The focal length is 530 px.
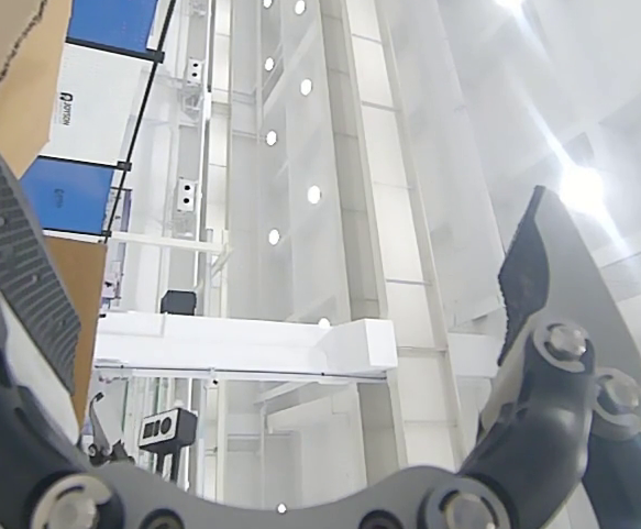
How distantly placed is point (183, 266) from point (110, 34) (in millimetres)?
4473

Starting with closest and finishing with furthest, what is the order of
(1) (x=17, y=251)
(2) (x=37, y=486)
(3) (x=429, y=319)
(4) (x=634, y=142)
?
1. (2) (x=37, y=486)
2. (1) (x=17, y=251)
3. (4) (x=634, y=142)
4. (3) (x=429, y=319)

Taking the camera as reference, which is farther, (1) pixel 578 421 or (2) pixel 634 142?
(2) pixel 634 142

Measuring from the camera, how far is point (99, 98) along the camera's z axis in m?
3.345

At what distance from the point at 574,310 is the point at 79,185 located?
456.7cm

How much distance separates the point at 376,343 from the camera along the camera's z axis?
6.037 m

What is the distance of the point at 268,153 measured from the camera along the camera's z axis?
7291 millimetres

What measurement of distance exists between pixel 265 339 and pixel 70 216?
8.321 feet

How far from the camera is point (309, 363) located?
20.449 ft

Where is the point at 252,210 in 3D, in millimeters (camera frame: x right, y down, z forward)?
(-936, -748, 7330)

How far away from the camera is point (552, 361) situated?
86 millimetres

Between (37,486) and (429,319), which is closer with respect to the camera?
(37,486)

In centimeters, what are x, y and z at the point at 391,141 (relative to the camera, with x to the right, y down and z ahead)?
(86.0, -145.3, 618.6)

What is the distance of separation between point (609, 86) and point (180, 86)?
16.524 feet

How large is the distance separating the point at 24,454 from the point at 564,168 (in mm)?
5318

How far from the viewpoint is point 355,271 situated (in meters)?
6.580

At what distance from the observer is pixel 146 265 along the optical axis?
270.00 inches

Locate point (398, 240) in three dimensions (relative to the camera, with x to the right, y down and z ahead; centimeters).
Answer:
(88.6, -28.4, 610.2)

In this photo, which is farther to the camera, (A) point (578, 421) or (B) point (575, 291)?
(B) point (575, 291)

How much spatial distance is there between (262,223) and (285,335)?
6.037 feet

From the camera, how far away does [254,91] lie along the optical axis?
7440 mm

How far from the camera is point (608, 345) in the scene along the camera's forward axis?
95 millimetres

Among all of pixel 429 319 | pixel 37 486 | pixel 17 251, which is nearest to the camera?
pixel 37 486
